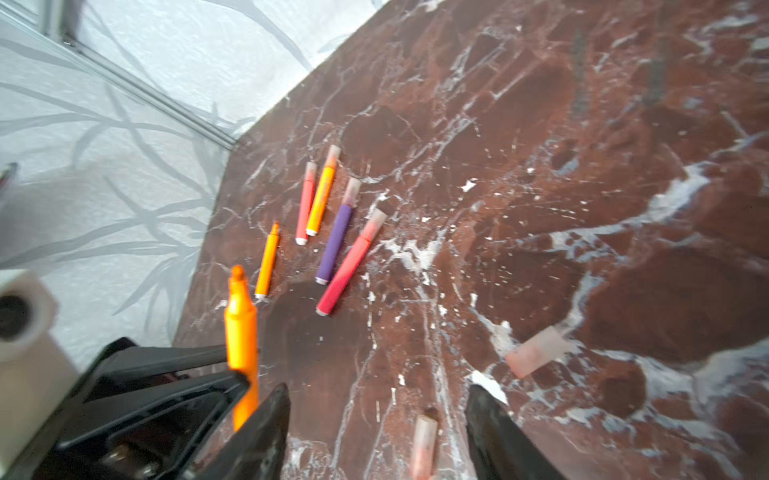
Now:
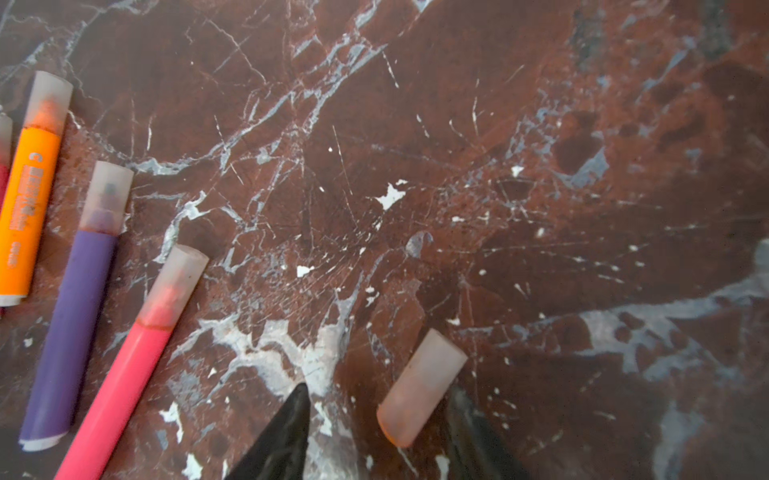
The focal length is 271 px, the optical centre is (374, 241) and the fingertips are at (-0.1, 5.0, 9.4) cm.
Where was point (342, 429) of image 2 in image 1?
[433, 282]
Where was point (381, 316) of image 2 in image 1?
[456, 236]
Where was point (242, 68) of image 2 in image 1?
[410, 135]
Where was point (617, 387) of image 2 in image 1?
[561, 265]
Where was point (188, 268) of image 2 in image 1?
[379, 217]
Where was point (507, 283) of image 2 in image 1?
[516, 221]
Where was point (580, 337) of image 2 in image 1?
[548, 243]
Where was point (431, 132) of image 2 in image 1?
[491, 155]
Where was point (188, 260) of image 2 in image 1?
[379, 214]
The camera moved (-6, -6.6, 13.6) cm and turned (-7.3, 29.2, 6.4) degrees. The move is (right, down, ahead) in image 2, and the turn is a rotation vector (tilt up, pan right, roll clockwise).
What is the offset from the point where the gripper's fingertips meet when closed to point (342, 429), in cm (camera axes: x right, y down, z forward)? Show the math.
In image 1: (433, 282)
Lens distortion: small
Without the rotation = (433, 282) rotated by (7.3, -29.2, -6.4) degrees = (294, 248)
Parallax in y = 248 - 429 = -181 px
Pixels from centre = 248 - 241 = 7 px
Depth = (focal length * move down - pixels from centre * move ahead) / parallax = (271 * (-6.6) - 7 * 13.6) / (-181) = (-1788.6 - 95.2) / (-181) = -1883.8 / (-181) = 10.4 cm
Right of the camera ~ -1.2 cm
Down from the camera ~ 6.7 cm
Offset = (right, down, depth) - fingertips = (-1.2, 6.7, 10.4) - (-0.1, 5.0, 9.4) = (-1.1, 1.7, 1.0) cm
Between the fingers? no
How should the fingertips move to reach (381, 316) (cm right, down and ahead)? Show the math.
In image 1: (456, 236)
Lens distortion: small
Without the rotation = (456, 236) rotated by (7.3, -29.2, -6.4) degrees = (312, 200)
Parallax in y = 200 - 316 = -116 px
Pixels from centre = 200 - 241 = -41 px
Depth = (focal length * move down - pixels from centre * move ahead) / parallax = (271 * (-6.6) - (-41) * 13.6) / (-116) = (-1788.6 - (-557.6)) / (-116) = -1231 / (-116) = 10.6 cm
Right of the camera ~ 0.3 cm
Down from the camera ~ 2.7 cm
Offset = (right, down, depth) - fingertips = (0.3, 2.7, 10.6) - (-0.1, 5.0, 9.4) = (0.4, -2.3, 1.2) cm
Between the fingers? no
